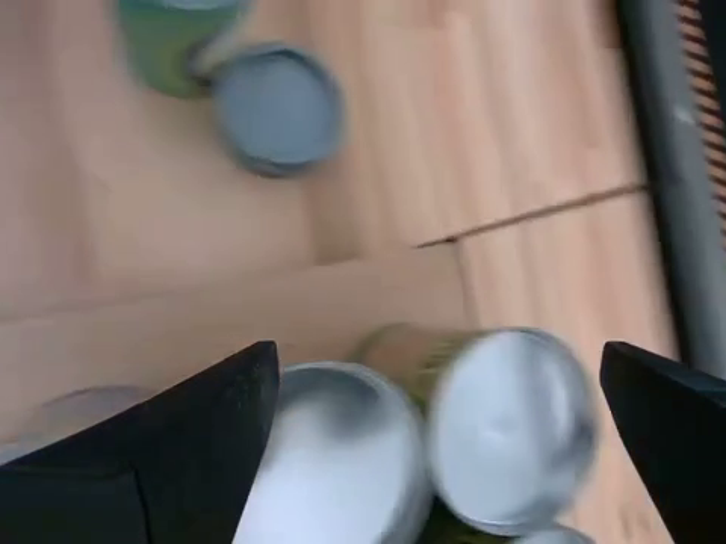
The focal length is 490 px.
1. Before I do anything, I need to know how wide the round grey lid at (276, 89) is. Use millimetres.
About 64mm.
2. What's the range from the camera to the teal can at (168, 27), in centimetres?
Depth: 20.0cm.
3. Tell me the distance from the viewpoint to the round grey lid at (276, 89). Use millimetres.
I'd say 257mm.
